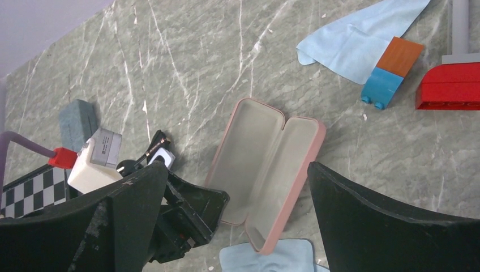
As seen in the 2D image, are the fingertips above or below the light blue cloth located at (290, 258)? In the 2D image, the fingertips are above the light blue cloth located at (290, 258).
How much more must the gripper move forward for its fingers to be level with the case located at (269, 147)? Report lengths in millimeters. Something like 122 mm.
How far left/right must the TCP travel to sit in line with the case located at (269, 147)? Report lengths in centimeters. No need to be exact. Best guess: 4 cm right.
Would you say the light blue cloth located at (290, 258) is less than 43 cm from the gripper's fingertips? yes
